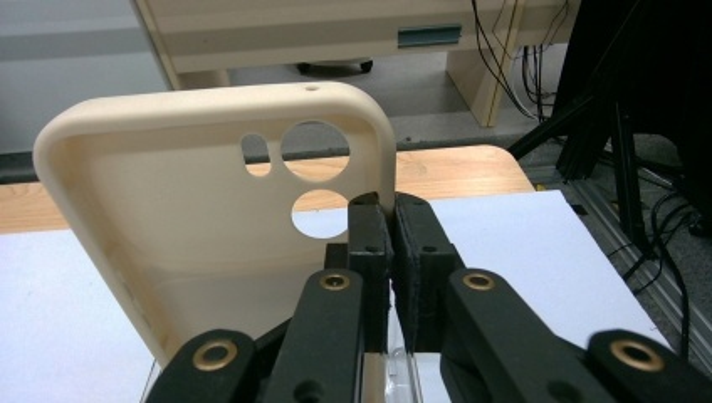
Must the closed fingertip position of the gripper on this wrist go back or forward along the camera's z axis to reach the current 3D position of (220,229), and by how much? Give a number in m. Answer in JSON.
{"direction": "forward", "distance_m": 0.022}

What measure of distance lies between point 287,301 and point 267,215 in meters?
0.050

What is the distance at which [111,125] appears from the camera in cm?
9.0

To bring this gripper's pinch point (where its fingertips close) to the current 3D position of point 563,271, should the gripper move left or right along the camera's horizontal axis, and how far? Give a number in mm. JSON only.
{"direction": "right", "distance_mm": 129}

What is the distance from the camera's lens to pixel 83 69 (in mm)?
1205

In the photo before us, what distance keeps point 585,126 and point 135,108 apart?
129.8 centimetres

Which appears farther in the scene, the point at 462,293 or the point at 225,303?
the point at 225,303

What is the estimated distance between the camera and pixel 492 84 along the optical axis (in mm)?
1375

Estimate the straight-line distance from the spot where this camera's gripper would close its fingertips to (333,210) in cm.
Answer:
18.7

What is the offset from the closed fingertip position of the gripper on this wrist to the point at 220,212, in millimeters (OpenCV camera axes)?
(-56, -3, 15)

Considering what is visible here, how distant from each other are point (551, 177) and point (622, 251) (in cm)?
33.7

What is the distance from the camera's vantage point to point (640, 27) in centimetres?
89.2

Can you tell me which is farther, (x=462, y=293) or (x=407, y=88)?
(x=407, y=88)

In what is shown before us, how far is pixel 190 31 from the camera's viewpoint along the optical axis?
1182 millimetres

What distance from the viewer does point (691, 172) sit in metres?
1.049

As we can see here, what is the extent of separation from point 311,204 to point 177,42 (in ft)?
3.819

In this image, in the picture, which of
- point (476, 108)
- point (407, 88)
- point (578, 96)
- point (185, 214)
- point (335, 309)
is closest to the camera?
point (335, 309)

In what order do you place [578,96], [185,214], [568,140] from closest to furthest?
[185,214], [578,96], [568,140]

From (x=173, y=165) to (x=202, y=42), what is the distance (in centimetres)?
129.9

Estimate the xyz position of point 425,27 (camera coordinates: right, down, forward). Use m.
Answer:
(0.235, -0.578, 1.212)

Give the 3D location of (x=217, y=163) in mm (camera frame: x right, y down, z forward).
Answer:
(-42, -11, 111)

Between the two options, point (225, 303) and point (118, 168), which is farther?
point (225, 303)

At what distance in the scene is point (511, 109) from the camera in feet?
5.165

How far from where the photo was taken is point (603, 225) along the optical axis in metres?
1.099

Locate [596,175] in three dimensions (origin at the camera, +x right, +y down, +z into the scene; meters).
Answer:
(0.837, -0.088, 1.254)

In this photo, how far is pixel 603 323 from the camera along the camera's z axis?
21.3cm

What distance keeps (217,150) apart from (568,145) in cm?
133.9
